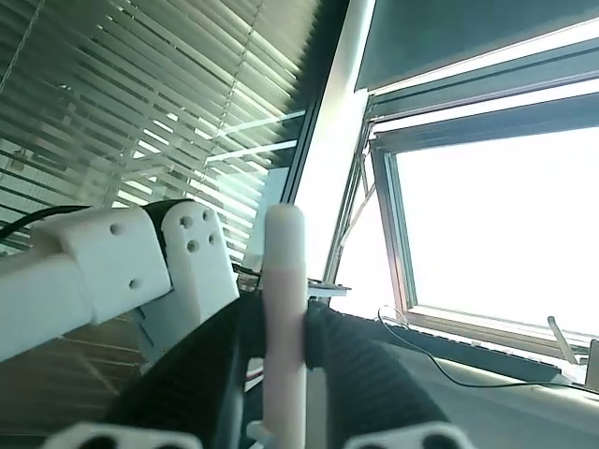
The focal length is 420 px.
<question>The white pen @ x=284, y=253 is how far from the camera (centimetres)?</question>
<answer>Maybe 11.6 centimetres.</answer>
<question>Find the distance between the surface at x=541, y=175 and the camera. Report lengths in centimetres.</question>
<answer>78.9 centimetres from the camera.</answer>
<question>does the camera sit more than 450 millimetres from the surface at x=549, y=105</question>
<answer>yes</answer>
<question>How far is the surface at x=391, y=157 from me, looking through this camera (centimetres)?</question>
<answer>Roughly 104.9 centimetres.</answer>
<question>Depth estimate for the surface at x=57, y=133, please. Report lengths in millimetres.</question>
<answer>It's about 637 millimetres away.</answer>
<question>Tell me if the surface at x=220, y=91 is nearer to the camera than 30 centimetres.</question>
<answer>no</answer>
